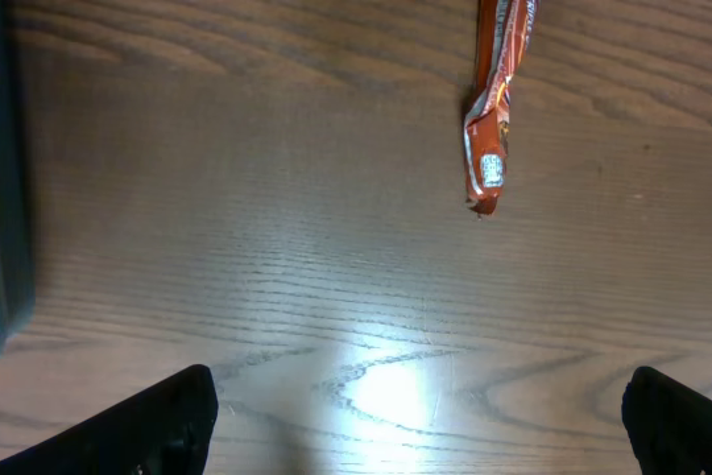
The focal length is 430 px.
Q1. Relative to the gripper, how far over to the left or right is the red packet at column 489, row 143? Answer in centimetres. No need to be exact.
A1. Probably 4 cm right.

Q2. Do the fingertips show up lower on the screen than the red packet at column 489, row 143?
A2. Yes.

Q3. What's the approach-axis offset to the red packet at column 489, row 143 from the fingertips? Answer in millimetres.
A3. The red packet at column 489, row 143: 182 mm.

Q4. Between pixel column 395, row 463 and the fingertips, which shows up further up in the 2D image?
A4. The fingertips are further up in the 2D image.

